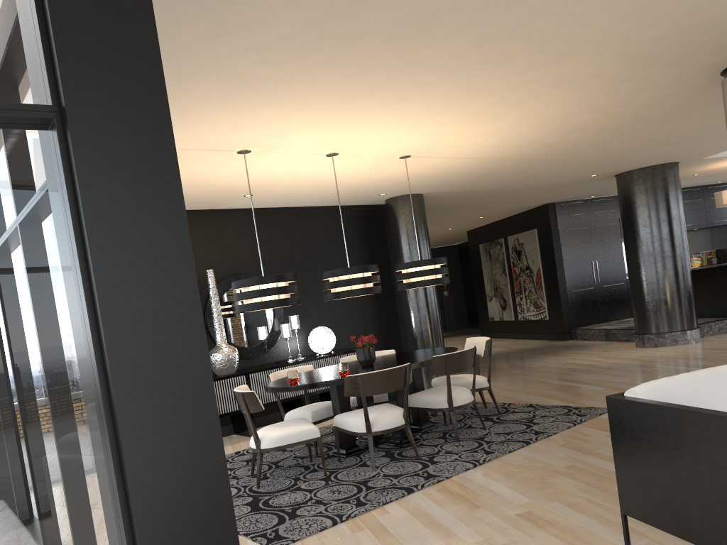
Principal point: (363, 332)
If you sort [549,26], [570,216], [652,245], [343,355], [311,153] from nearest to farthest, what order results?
1. [549,26]
2. [311,153]
3. [343,355]
4. [652,245]
5. [570,216]

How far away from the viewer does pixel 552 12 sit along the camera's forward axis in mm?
3336

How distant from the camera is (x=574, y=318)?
12.4 m

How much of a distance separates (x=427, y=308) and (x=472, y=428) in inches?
122

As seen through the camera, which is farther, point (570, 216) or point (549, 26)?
point (570, 216)

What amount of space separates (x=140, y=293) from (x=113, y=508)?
2.15 feet

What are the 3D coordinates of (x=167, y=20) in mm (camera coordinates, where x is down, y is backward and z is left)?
(-1399, -2807, 876)

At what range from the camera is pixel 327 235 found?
860 centimetres

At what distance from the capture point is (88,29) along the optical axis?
5.91 ft

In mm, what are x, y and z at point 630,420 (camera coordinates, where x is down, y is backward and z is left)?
(399, -2842, -1212)

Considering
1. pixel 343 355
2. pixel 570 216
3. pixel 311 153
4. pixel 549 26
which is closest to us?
pixel 549 26

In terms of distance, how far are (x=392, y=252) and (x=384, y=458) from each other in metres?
4.23

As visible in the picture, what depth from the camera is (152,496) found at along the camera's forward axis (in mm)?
1848

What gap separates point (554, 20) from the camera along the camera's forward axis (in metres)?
3.44

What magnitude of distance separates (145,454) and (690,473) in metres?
2.10

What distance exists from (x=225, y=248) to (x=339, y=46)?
181 inches

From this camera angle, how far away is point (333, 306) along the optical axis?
8.59m

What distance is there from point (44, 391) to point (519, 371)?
814cm

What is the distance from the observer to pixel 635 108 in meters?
5.70

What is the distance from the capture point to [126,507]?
1863 mm

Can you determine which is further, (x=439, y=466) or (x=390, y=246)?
(x=390, y=246)

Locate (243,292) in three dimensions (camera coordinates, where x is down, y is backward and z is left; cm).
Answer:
(-32, -502, 96)

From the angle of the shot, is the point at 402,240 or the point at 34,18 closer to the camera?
the point at 34,18
